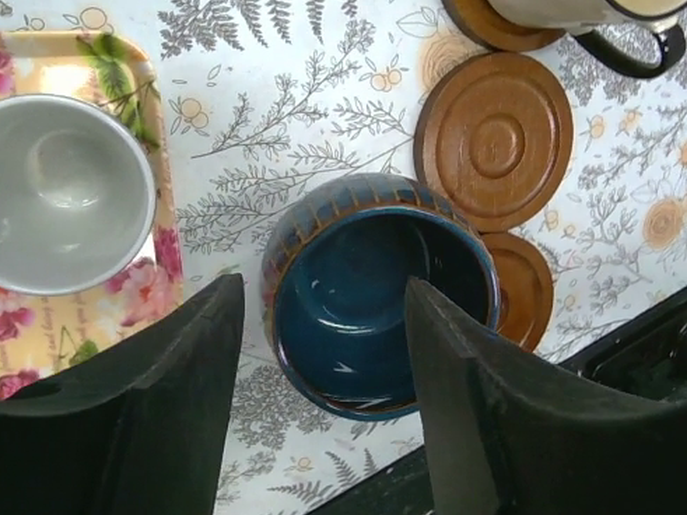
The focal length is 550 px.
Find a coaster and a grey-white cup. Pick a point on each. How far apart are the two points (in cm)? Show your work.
Coaster: pixel (494, 135), depth ≈ 33.6 cm
Grey-white cup: pixel (42, 189), depth ≈ 25.9 cm
Gap across the image ≈ 24.1 cm
Depth gap = 33.6 - 25.9 = 7.7 cm
Total distance = √(gap across the image² + depth gap²) = √(24.1² + 7.7²) = 25.3 cm
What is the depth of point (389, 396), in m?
0.198
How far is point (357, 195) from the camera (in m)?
0.183
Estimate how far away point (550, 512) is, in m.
0.061
